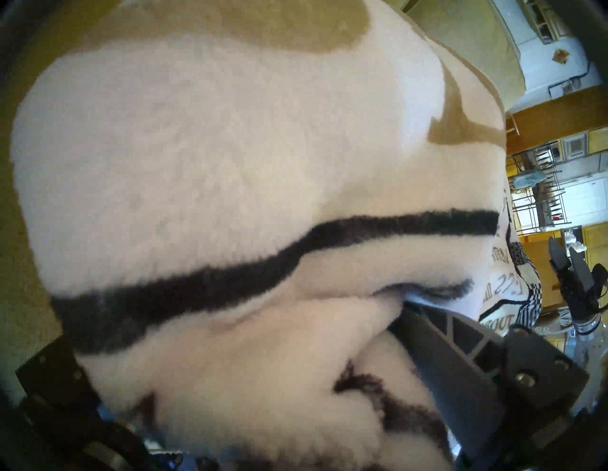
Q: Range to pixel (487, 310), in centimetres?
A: 27.4
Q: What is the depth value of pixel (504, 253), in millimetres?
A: 352
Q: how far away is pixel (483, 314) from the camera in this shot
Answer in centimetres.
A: 26.8
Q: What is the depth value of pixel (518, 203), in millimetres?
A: 3124
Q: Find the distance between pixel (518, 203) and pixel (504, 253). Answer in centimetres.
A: 415.5
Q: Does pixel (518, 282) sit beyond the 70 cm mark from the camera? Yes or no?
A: no
